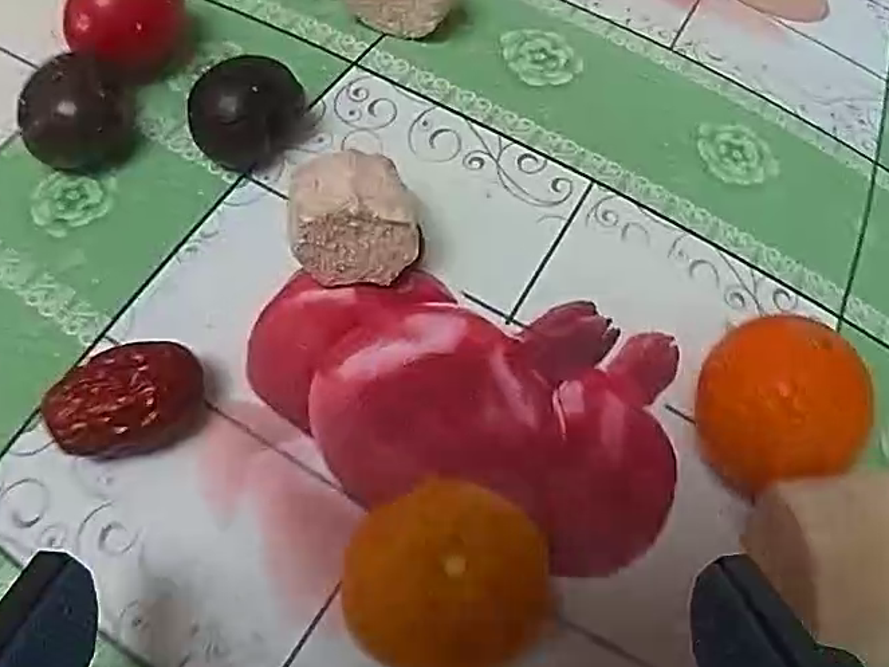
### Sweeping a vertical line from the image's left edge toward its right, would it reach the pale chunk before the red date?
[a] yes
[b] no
[b]

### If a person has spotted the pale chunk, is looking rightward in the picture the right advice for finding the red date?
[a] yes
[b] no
[b]

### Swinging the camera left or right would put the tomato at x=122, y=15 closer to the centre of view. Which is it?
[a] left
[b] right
[a]

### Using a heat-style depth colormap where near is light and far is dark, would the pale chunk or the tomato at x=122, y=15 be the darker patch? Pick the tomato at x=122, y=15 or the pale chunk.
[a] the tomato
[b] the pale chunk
[a]

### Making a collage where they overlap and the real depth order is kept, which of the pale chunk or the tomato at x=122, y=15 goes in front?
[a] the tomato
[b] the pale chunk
[b]

